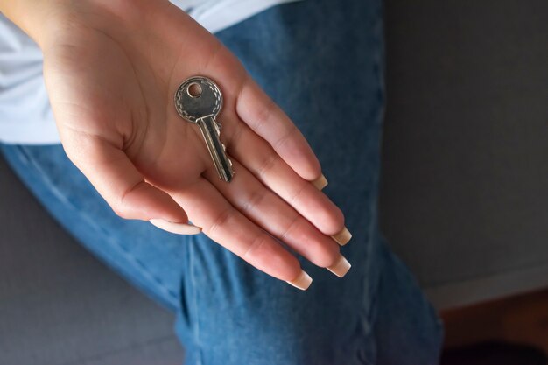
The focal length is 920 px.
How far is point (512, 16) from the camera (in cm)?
61.1
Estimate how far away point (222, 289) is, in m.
0.485
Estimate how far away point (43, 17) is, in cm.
43.0
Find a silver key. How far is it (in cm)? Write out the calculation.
Location: (205, 115)
Edges: (190, 78), (229, 181)
Apparent size = √((229 - 190)² + (181 - 78)²) = 110 px
Real size ≈ 5.3 cm
Distance from the camera = focal length × real size / apparent size = 920 × 5.3 / 110 = 44.3 cm
